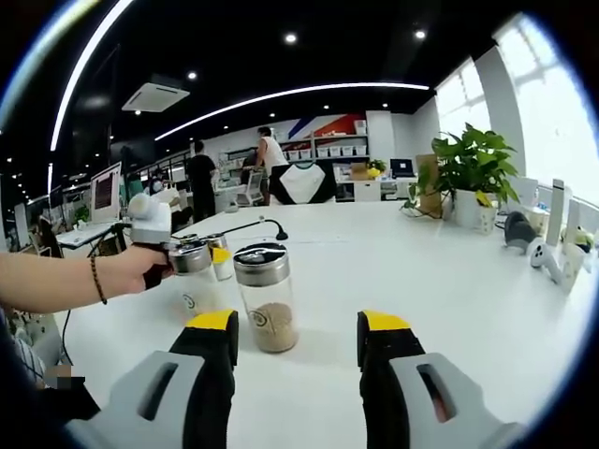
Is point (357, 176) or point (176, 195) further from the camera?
point (357, 176)

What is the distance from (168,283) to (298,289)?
0.281m

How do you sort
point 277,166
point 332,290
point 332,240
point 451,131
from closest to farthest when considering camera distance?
point 332,290 → point 332,240 → point 277,166 → point 451,131

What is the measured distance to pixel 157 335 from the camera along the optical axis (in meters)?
0.201

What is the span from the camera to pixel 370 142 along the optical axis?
4.330m

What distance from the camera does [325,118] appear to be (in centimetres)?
466.1

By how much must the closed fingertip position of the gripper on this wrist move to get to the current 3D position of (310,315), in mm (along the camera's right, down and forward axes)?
(7, 72, 128)

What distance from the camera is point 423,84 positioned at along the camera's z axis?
2403 mm

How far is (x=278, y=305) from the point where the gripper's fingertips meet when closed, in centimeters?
6.2

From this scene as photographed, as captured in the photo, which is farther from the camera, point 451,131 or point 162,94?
point 451,131

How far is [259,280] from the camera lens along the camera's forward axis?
16.6cm

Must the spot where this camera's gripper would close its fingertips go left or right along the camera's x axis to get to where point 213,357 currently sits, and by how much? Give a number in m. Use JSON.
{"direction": "left", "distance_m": 0.045}

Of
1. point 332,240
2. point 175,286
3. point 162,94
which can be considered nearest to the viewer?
point 175,286

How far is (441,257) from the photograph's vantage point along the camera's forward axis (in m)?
0.351

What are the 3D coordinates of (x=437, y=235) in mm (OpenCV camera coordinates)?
(412, 30, 475)

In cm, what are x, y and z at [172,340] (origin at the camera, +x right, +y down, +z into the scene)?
(-17.3, 16.0, 19.9)

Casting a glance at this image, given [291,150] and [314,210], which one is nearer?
[314,210]

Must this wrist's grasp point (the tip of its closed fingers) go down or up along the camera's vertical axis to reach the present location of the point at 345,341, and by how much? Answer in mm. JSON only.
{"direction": "down", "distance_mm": 83}

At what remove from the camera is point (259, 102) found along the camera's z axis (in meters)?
4.188

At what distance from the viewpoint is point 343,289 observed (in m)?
0.308

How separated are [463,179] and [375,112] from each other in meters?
4.782

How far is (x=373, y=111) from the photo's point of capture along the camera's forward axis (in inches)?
163.24

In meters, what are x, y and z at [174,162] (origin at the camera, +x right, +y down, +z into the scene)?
(-3.741, -1.911, 4.961)

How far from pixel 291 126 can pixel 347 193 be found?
9.105 feet

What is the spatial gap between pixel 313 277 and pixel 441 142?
0.673 m

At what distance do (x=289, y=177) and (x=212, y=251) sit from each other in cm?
109.4

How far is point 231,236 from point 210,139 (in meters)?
5.786
